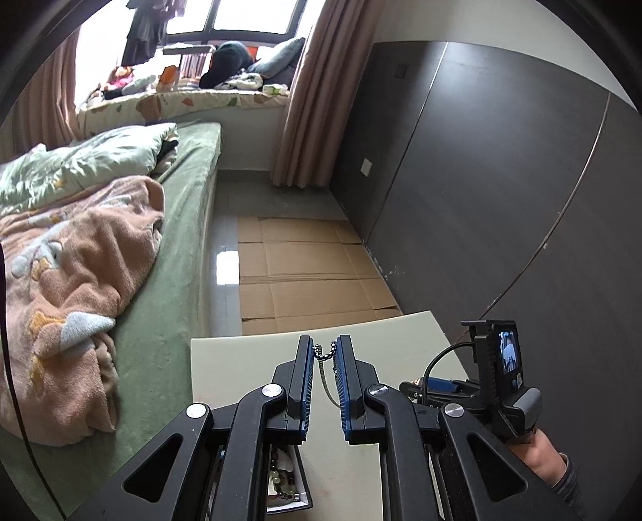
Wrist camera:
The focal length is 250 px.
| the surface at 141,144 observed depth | 52.6 cm |
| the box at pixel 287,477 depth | 21.0 cm |
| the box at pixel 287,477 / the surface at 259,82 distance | 188.4 cm |
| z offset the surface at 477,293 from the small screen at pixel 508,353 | 51.4 cm |
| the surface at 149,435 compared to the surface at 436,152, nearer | The surface at 149,435 |
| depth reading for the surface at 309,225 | 141.1 cm |
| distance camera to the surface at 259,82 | 122.5 cm |
